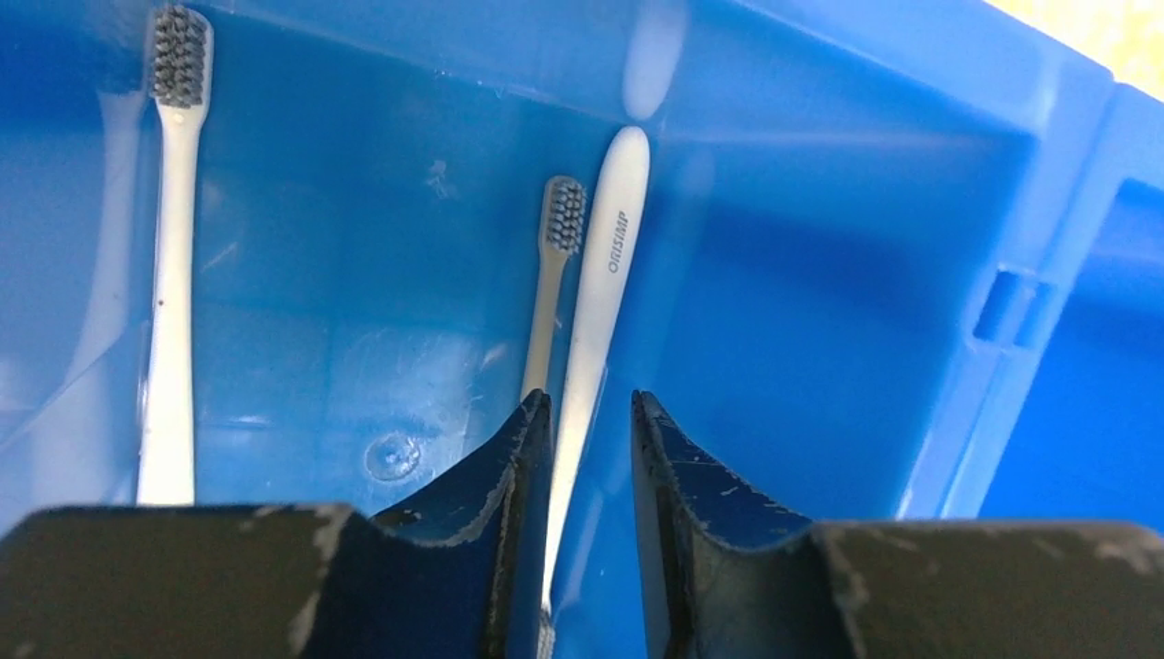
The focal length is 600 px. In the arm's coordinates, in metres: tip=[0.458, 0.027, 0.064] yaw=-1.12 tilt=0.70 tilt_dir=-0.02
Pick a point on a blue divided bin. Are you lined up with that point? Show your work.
Blue divided bin: at (899, 150)
Spot straight below the gripper: (547, 363)
Offset right in the image: about 0.036 m
Offset up in the image: about 0.061 m
Image right, in the arm's axes = (cos(yaw), sin(yaw)) = (cos(-1.12), sin(-1.12)) = (0.436, -0.900)
Image up, in the arm's axes = (-sin(yaw), cos(yaw)) = (0.900, 0.436)
Move = offset right * image right + offset up * image up = 0.036 * (0.436, -0.900) + 0.061 * (0.900, 0.436) = (0.071, -0.006) m
Goal = tip + move = (0.458, 0.027) + (0.071, -0.006) = (0.529, 0.021) m
Length of the move = sqrt(0.071^2 + (-0.006)^2) = 0.071 m
Lined up (within 0.02 m)? 0.071 >= 0.02, so no
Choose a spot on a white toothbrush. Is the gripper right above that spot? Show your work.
White toothbrush: at (619, 191)
Spot straight below the gripper: (547, 363)
Offset right in the image: about 0.019 m
Offset up in the image: about 0.052 m
Image right, in the arm's axes = (cos(yaw), sin(yaw)) = (cos(-1.12), sin(-1.12)) = (0.436, -0.900)
Image up, in the arm's axes = (-sin(yaw), cos(yaw)) = (0.900, 0.436)
Move = offset right * image right + offset up * image up = 0.019 * (0.436, -0.900) + 0.052 * (0.900, 0.436) = (0.055, 0.006) m
Goal = tip + move = (0.458, 0.027) + (0.055, 0.006) = (0.513, 0.033) m
Length of the move = sqrt(0.055^2 + 0.006^2) = 0.055 m
Lined up (within 0.02 m)? 0.055 >= 0.02, so no
